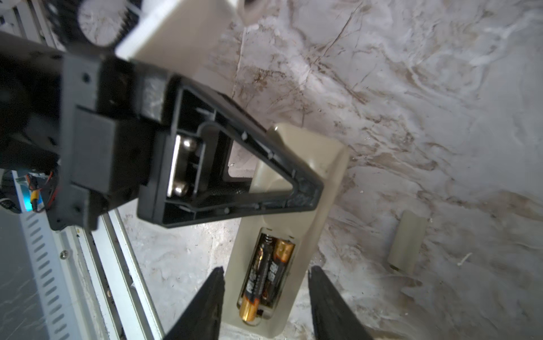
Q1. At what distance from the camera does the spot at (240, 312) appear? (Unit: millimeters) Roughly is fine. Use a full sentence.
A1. The range from the camera to the spot at (240, 312) is 120 mm.

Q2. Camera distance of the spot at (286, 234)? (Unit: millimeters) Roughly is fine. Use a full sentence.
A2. The estimated depth of the spot at (286, 234) from the camera is 110 mm.

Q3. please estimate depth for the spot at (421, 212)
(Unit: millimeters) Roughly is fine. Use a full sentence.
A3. In this image, the depth of the spot at (421, 212) is roughly 202 mm.

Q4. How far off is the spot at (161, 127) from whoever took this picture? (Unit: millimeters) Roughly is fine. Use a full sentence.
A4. The distance from the camera to the spot at (161, 127) is 83 mm.

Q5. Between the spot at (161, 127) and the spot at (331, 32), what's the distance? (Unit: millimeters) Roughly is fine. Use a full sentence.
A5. Going straight from the spot at (161, 127) to the spot at (331, 32) covers 266 mm.

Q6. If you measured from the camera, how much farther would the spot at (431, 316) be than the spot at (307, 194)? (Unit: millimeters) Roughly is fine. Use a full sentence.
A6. The front-to-back separation from the spot at (307, 194) back to the spot at (431, 316) is 86 mm.

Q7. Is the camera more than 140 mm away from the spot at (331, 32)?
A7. Yes

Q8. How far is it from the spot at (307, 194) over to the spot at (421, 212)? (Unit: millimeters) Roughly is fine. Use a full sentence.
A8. The distance of the spot at (307, 194) from the spot at (421, 212) is about 179 mm.

